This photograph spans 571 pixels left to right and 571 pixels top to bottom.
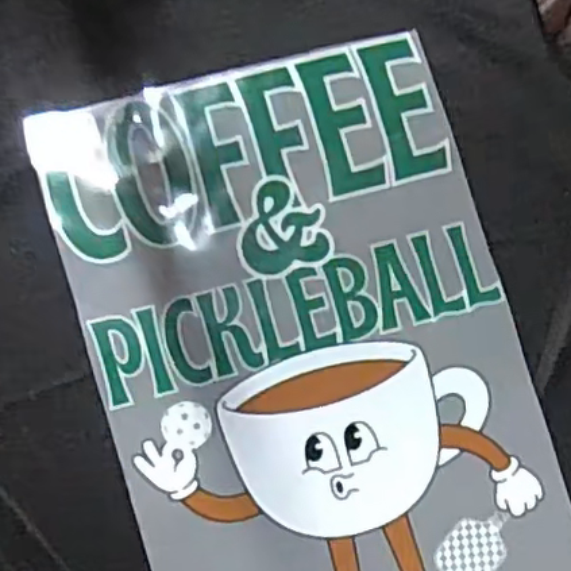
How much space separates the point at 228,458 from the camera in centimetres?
44.9

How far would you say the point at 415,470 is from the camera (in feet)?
1.448

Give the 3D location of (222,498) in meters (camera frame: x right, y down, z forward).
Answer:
(-0.037, 0.124, 0.442)

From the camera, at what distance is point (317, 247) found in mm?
479

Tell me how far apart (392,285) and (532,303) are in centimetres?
8.7

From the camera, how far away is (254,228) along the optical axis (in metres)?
0.485

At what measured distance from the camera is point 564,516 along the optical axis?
430mm

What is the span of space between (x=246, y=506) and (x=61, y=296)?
0.166 m

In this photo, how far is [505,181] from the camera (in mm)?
483

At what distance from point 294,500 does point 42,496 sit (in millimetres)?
145

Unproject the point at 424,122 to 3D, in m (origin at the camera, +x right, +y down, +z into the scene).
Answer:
(0.088, -0.100, 0.497)

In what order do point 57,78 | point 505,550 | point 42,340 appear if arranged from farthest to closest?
1. point 57,78
2. point 42,340
3. point 505,550

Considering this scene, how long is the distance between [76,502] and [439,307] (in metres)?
0.243

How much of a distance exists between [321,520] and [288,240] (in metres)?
0.170

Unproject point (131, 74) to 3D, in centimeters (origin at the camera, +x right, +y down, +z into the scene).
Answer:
(-9.3, -12.7, 51.8)

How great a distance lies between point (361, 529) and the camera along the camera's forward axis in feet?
1.421

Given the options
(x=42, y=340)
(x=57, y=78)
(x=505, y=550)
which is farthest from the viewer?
(x=57, y=78)

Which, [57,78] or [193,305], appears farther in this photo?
[57,78]

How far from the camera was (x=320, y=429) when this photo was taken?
0.451m

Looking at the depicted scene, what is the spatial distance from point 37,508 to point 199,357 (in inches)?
4.97

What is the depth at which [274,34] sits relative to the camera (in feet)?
1.712

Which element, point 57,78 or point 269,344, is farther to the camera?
point 57,78
